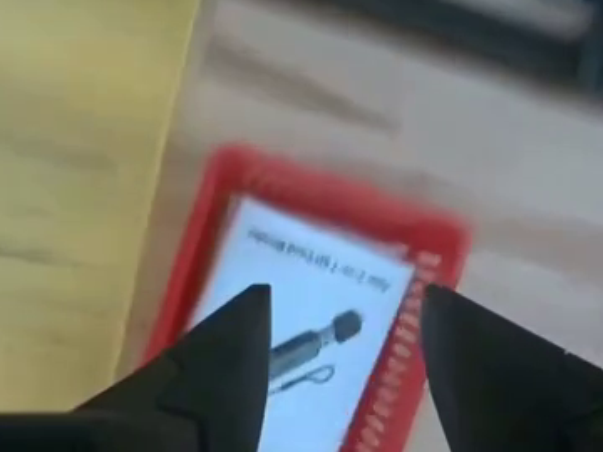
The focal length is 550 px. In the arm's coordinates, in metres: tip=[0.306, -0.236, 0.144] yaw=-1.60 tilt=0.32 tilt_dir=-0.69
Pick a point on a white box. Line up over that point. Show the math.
White box: pixel (334, 280)
Spot straight below the gripper: (263, 224)
Offset right in the image: about 0.031 m
Offset up in the image: about -0.025 m
Image right, in the arm's axes = (cos(yaw), sin(yaw)) = (cos(-1.60), sin(-1.60)) = (-0.029, -1.000)
Image up, in the arm's axes = (-sin(yaw), cos(yaw)) = (1.000, -0.029)
Move = offset right * image right + offset up * image up = 0.031 * (-0.029, -1.000) + (-0.025) * (1.000, -0.029) = (-0.026, -0.030) m
Goal = tip + move = (0.306, -0.236) + (-0.026, -0.030) = (0.280, -0.266) m
Length of the move = sqrt((-0.026)^2 + (-0.030)^2) = 0.040 m
Lined up to begin with (within 0.02 m)? 0.040 >= 0.02, so no
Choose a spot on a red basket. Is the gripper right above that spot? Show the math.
Red basket: pixel (312, 193)
Spot straight below the gripper: (263, 224)
Offset right in the image: about 0.019 m
Offset up in the image: about 0.014 m
Image right, in the arm's axes = (cos(yaw), sin(yaw)) = (cos(-1.60), sin(-1.60)) = (-0.029, -1.000)
Image up, in the arm's axes = (-sin(yaw), cos(yaw)) = (1.000, -0.029)
Move = offset right * image right + offset up * image up = 0.019 * (-0.029, -1.000) + 0.014 * (1.000, -0.029) = (0.013, -0.019) m
Goal = tip + move = (0.306, -0.236) + (0.013, -0.019) = (0.319, -0.255) m
Length of the move = sqrt(0.013^2 + (-0.019)^2) = 0.023 m
Lined up (within 0.02 m)? 0.023 >= 0.02, so no
